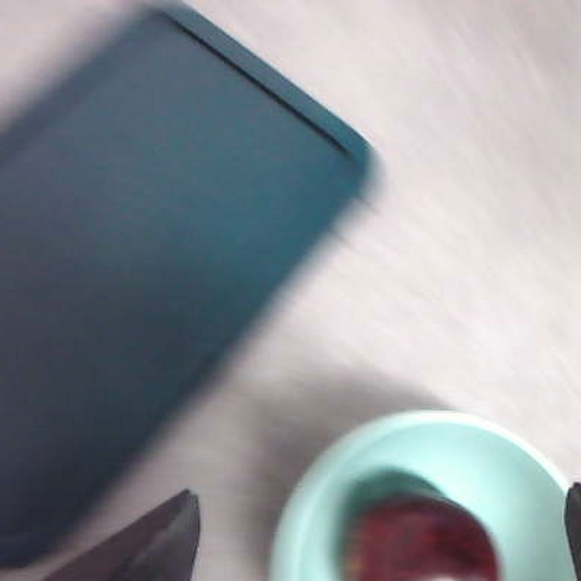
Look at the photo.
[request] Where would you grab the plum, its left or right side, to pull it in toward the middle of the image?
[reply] Left.
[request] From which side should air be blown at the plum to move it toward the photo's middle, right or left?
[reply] Right.
